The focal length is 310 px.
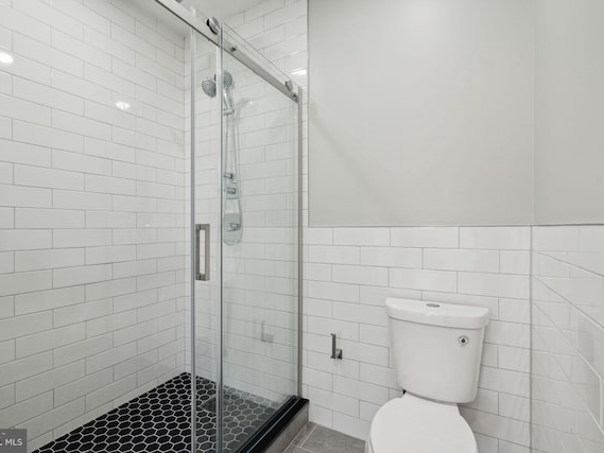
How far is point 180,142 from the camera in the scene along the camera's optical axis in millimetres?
2389

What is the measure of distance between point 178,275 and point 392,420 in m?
1.79

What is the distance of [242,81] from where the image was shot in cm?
143

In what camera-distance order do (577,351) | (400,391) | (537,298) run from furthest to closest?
(400,391) > (537,298) > (577,351)

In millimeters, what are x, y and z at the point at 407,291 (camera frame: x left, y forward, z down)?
(-531, 1575, 329)

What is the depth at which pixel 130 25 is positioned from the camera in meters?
2.02

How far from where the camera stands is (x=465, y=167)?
1463mm

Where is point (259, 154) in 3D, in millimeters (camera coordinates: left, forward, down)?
(216, 1533, -363)

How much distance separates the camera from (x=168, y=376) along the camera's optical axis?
2.26 m

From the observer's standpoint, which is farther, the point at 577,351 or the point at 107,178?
the point at 107,178

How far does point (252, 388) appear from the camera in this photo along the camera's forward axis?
1.50 meters

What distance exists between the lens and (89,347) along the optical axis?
1.79 meters

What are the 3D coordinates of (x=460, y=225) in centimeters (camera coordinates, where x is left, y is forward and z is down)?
(-75, 147, -1)

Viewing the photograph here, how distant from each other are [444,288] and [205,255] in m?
1.13

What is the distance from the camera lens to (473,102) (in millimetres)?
1441

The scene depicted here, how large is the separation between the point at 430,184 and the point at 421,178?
49mm

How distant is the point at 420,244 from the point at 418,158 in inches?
16.9

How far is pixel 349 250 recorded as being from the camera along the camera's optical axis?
1.72 metres

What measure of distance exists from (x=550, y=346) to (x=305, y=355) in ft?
3.93

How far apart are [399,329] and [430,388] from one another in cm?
26

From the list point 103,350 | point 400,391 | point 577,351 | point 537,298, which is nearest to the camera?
point 577,351

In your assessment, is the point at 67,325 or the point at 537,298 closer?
the point at 537,298

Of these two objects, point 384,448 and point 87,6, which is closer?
point 384,448
